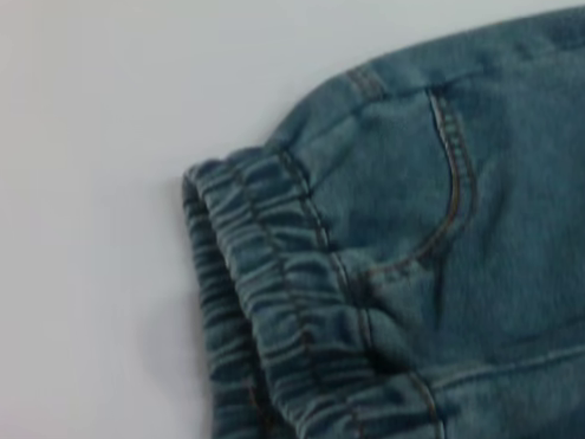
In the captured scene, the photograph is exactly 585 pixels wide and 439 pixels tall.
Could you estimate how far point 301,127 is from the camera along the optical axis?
1.031ft

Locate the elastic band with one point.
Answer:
(294, 333)

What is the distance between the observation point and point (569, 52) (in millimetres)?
356

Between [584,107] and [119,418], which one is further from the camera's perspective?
[584,107]

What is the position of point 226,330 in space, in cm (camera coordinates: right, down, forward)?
(-2.5, 4.2, 27.0)

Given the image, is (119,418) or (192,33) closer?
(119,418)

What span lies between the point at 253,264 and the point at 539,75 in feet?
0.570

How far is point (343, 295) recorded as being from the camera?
275 mm

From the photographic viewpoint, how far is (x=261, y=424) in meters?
0.257

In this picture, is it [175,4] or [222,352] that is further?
[175,4]

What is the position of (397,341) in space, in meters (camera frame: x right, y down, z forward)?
(0.039, 0.045, 0.265)

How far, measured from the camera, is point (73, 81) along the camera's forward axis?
13.08 inches

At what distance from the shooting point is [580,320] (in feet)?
0.945

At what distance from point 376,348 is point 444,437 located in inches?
1.49

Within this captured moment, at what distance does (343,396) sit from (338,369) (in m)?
0.010

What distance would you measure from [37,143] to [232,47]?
102 millimetres

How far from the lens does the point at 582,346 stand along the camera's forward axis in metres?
0.280

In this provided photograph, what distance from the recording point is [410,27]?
363 millimetres
